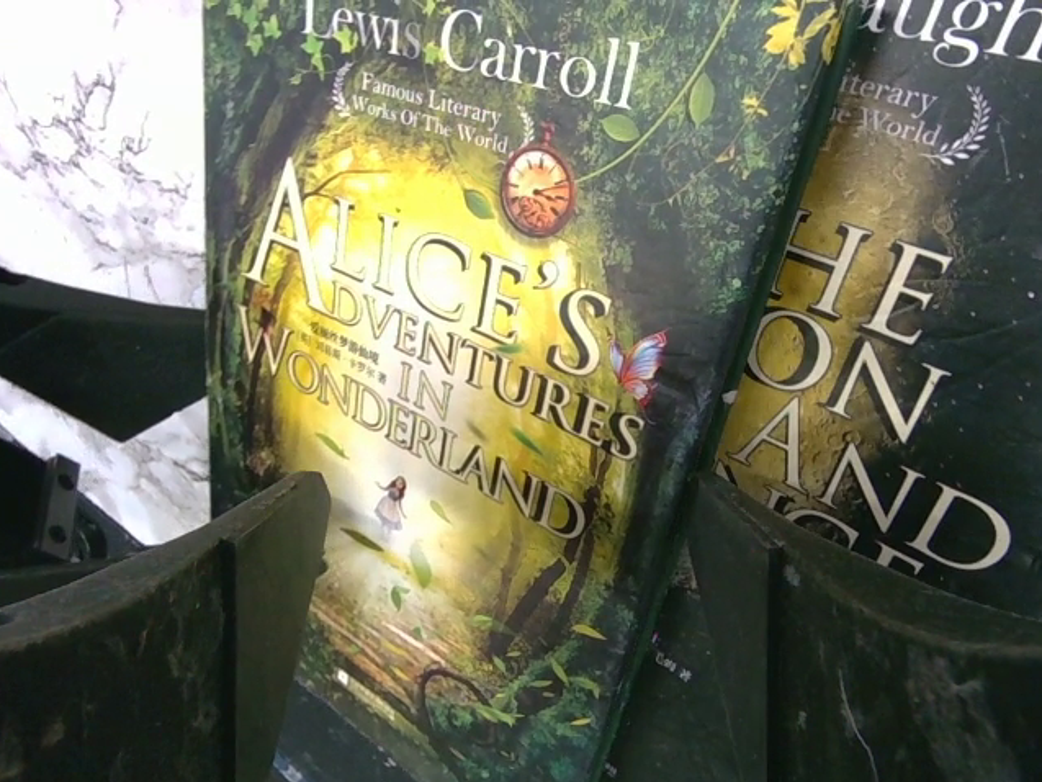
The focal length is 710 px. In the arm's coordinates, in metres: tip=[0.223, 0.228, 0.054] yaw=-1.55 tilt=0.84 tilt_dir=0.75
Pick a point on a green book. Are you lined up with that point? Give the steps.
Green book: at (501, 170)
Spot straight below the gripper: (527, 470)
Offset right in the picture ≈ -0.005 m
Offset up in the picture ≈ 0.063 m
Picture right, in the arm's axes = (cos(yaw), sin(yaw)) = (cos(-1.55), sin(-1.55)) = (0.021, -1.000)
Picture up, in the arm's axes = (-sin(yaw), cos(yaw)) = (1.000, 0.021)
Move = offset right × picture right + offset up × picture up = -0.005 × (0.021, -1.000) + 0.063 × (1.000, 0.021) = (0.063, 0.006) m
New position = tip + move = (0.223, 0.228) + (0.063, 0.006) = (0.286, 0.234) m
Distance to move = √(0.063² + 0.006²) = 0.063 m
Lined up (within 0.02 m)? 0.063 ≥ 0.02, so no
